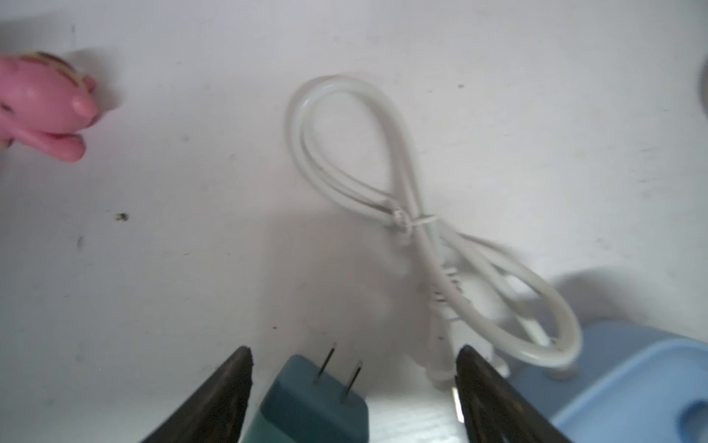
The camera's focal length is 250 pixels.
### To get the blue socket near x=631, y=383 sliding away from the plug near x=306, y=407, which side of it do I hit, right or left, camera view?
left

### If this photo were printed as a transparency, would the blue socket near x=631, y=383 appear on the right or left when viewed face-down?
left

